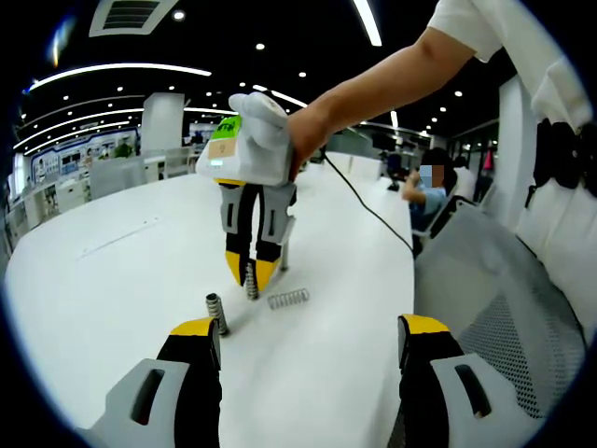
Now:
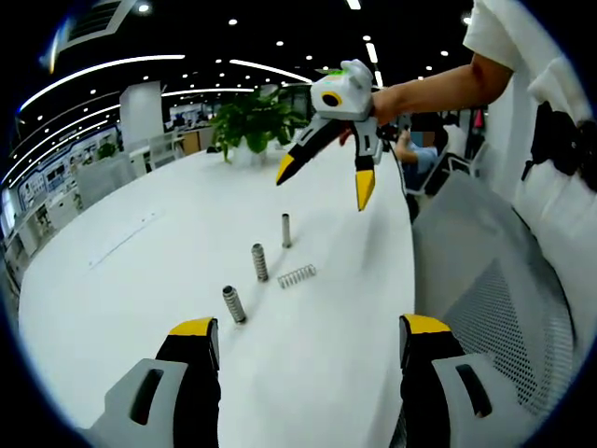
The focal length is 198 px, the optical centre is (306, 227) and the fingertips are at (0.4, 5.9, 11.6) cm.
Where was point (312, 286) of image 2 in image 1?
[305, 310]
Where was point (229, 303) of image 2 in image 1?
[211, 311]
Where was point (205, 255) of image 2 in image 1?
[198, 265]
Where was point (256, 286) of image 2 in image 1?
[245, 302]
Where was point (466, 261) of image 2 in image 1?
[469, 296]
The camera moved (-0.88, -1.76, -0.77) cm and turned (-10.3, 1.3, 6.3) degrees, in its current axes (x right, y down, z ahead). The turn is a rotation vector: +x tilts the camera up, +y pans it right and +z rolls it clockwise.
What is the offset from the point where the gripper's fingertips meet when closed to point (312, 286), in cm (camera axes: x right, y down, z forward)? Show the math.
Match in image 1: (305, 310)
Lens distortion: too large to triangulate
Depth by eye ≈ 26.1 cm
Right of the camera ≈ 0.8 cm
Down from the camera ≈ 8.1 cm
Offset = (right, down, depth) - fingertips = (0.8, 8.1, 26.1) - (0.4, 5.9, 11.6) = (0.4, 2.2, 14.5) cm
Would closing now pinch that exact spot? no
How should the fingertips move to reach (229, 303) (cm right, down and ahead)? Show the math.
Match in image 1: (211, 311)
Lens distortion: too large to triangulate
Depth by eye ≈ 18.4 cm
Right of the camera ≈ -8.1 cm
Down from the camera ≈ 7.9 cm
Offset = (right, down, depth) - fingertips = (-8.1, 7.9, 18.4) - (0.4, 5.9, 11.6) = (-8.5, 2.0, 6.8) cm
Would closing now pinch that exact spot? no
